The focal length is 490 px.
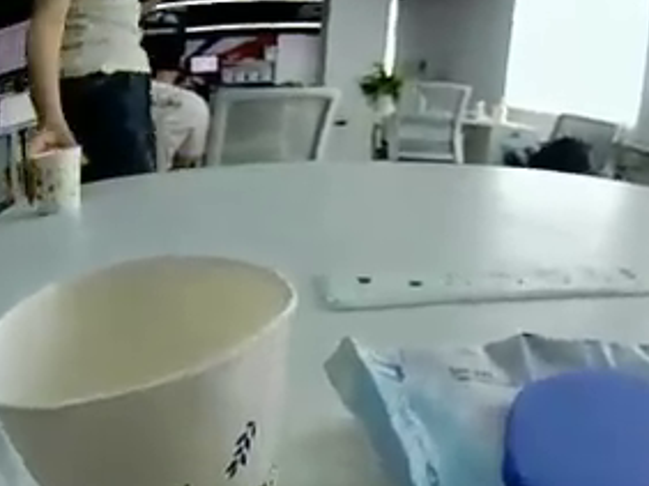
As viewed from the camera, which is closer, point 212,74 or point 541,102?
point 541,102

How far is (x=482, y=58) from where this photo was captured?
14.632 feet

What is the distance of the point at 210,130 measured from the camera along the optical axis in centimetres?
143.7

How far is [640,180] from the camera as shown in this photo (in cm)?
223.8

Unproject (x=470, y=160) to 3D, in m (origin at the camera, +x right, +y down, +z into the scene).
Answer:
(0.952, -0.585, 3.170)

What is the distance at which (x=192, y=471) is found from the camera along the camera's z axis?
3.24 inches

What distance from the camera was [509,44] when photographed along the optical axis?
401.8 centimetres

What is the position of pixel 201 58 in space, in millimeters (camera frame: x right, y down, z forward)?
(-1559, -2332, 5653)

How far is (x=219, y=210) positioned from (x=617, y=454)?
45.6 cm

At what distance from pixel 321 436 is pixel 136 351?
0.278 ft

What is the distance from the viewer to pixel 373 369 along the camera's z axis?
161mm

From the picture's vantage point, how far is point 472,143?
3.16m

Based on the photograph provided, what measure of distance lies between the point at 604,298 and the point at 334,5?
555.7 centimetres

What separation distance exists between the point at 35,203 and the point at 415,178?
0.55m

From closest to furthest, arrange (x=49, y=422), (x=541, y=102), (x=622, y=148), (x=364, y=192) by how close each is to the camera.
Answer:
(x=49, y=422), (x=364, y=192), (x=622, y=148), (x=541, y=102)

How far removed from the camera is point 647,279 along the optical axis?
1.159 feet

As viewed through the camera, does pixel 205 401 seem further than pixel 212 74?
No

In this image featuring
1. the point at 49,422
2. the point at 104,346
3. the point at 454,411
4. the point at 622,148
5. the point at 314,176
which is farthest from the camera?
the point at 622,148

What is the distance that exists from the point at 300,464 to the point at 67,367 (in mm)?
91

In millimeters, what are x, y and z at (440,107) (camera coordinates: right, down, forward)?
(713, -909, 3053)

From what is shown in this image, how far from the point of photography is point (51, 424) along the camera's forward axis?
6.9 cm

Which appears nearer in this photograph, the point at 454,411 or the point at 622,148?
the point at 454,411

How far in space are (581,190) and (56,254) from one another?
2.537ft
